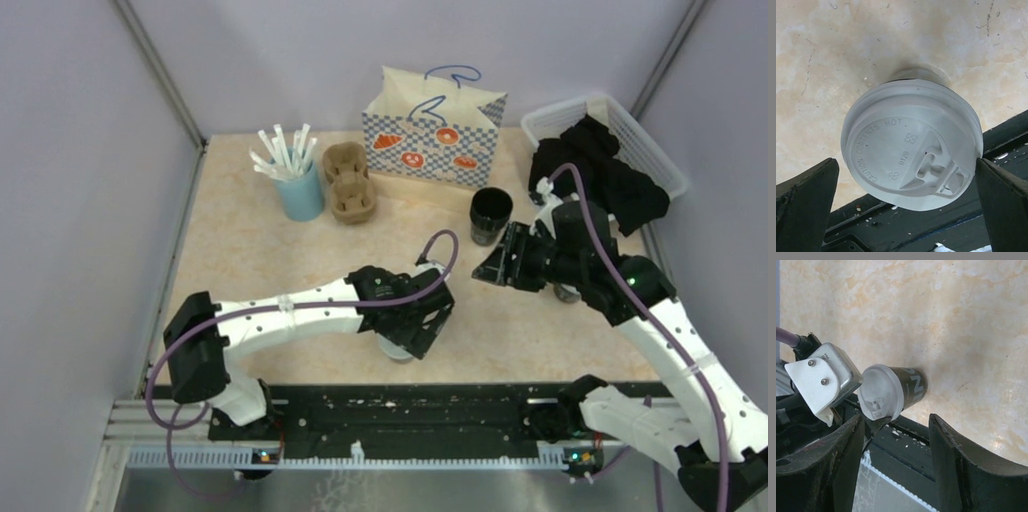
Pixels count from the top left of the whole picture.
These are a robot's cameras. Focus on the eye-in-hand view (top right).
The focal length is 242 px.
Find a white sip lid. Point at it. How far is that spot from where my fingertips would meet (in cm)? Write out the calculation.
Where the fingertips would meet: at (905, 165), depth ≈ 14.9 cm
White sip lid: at (911, 151), depth ≈ 14.4 cm
Ahead = object depth − fingertip depth = 14.4 − 14.9 = -0.5 cm
Right of the fingertips ≈ 0.4 cm
Down from the fingertips ≈ -0.9 cm
Straight-line distance = √(ahead² + right² + down²) = √((-0.5)² + 0.4² + (-0.9)²) = 1.1 cm
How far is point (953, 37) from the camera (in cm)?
21.0
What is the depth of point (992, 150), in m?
0.261
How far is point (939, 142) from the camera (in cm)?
13.9
